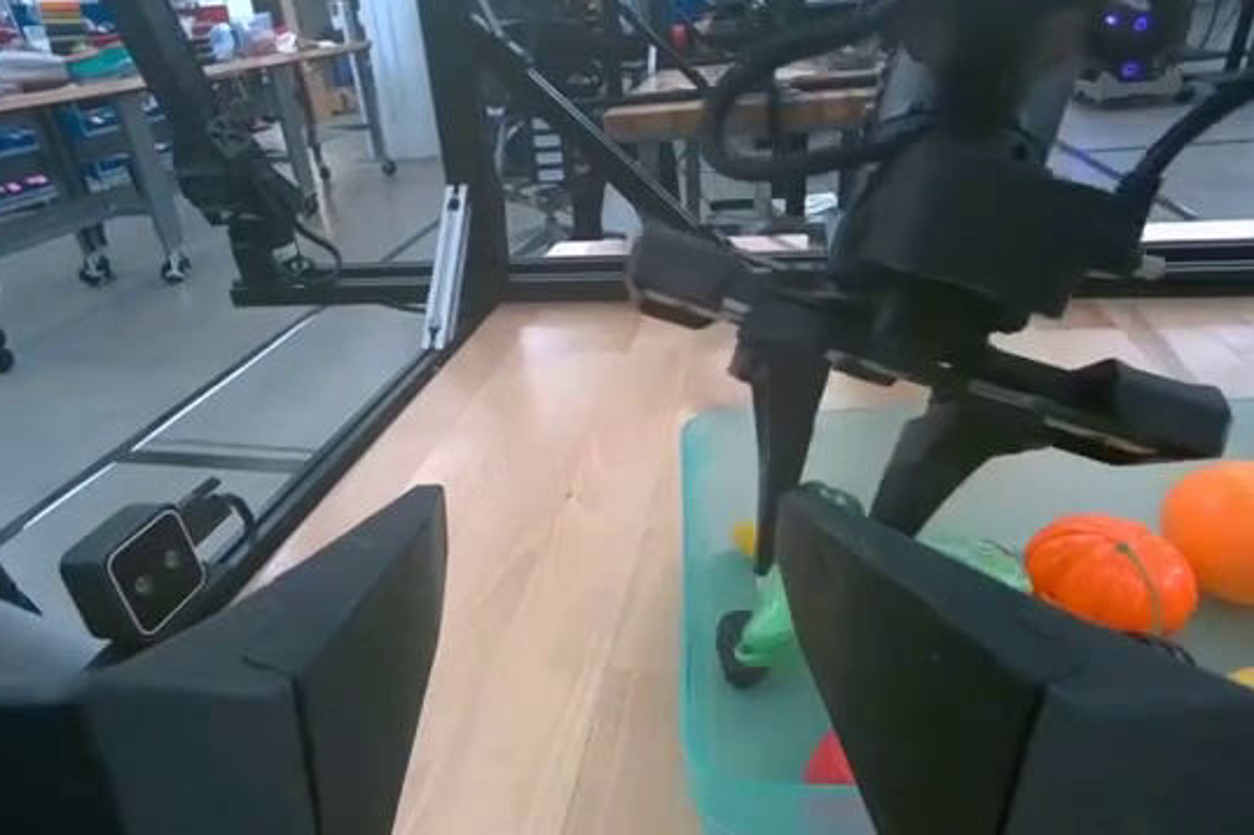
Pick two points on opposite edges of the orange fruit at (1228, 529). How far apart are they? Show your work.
Real span ≈ 5.1 cm
Endpoints: (1228, 461), (1228, 599)
Span in pixels = 599 - 461 = 138 px
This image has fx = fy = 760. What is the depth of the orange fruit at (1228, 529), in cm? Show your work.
Depth = focal length * real span / span in pixels = 760 * 5.1 / 138 = 28.1 cm
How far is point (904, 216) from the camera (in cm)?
21.1
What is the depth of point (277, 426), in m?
2.413
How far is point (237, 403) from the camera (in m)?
2.632
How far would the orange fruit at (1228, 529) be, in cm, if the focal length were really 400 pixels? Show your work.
Depth = focal length * real span / span in pixels = 400 * 5.1 / 138 = 14.8 cm
